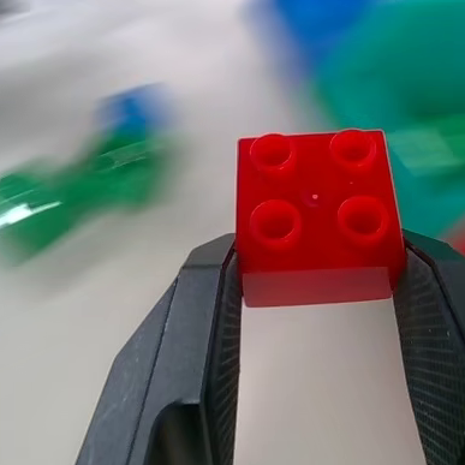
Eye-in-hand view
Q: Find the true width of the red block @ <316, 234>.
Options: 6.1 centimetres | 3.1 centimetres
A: 3.1 centimetres
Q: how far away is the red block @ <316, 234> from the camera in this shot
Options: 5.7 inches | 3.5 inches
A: 3.5 inches
